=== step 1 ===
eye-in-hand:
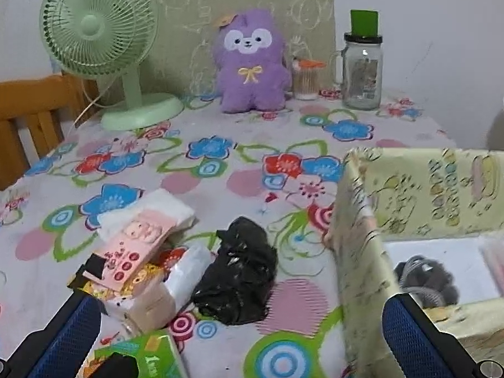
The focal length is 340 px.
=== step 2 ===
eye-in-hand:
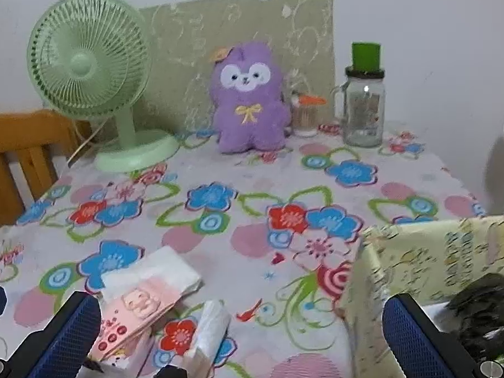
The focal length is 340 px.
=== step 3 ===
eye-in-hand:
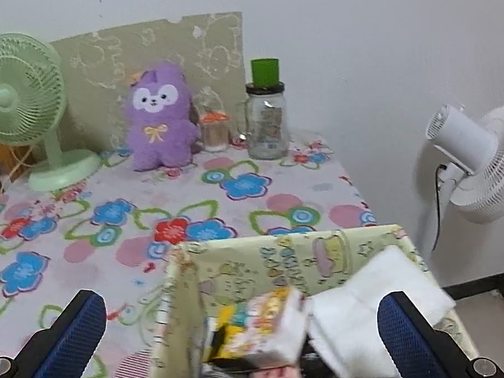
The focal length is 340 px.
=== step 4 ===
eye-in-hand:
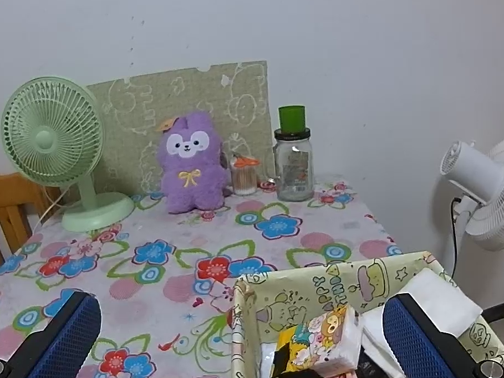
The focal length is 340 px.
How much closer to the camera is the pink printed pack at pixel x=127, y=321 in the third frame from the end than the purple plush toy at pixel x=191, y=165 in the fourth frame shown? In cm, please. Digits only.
42.0
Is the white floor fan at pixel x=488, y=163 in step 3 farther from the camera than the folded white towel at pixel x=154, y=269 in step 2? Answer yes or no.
yes
